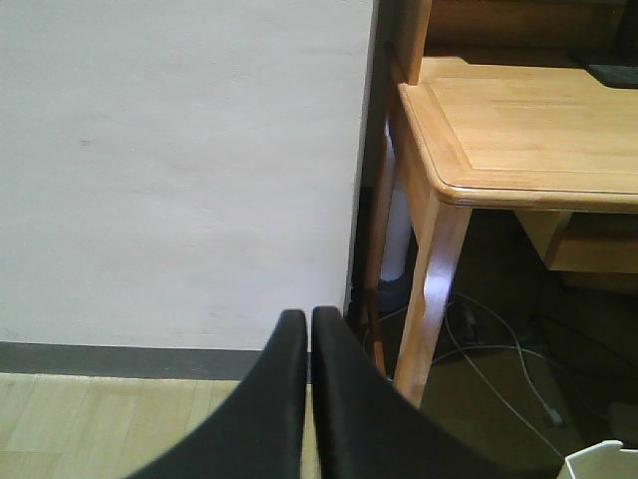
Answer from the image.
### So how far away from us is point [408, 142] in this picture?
70.4 centimetres

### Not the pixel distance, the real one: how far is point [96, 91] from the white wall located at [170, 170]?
17.2 centimetres

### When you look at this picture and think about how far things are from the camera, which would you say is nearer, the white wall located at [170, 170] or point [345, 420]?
Point [345, 420]

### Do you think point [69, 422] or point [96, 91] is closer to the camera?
Point [96, 91]

